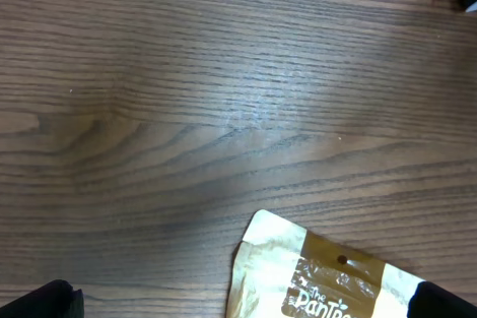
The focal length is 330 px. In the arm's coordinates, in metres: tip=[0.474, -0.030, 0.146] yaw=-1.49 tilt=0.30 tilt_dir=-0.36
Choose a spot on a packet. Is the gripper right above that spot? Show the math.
Packet: at (319, 299)
Spot straight below the gripper: (205, 192)
Gap right in the image ≈ 0.082 m
Gap up in the image ≈ -0.077 m
Image right, in the arm's axes = (cos(yaw), sin(yaw)) = (cos(-1.49), sin(-1.49)) = (0.081, -0.997)
Image up, in the arm's axes = (-sin(yaw), cos(yaw)) = (0.997, 0.081)
Move = gap right * image right + gap up * image up = 0.082 * (0.081, -0.997) + (-0.077) * (0.997, 0.081) = (-0.070, -0.088) m
New position = tip + move = (0.474, -0.030) + (-0.070, -0.088) = (0.404, -0.118) m
Length of the move = sqrt((-0.070)^2 + (-0.088)^2) = 0.112 m
Lined up (within 0.02 m)? 0.112 >= 0.02, so no
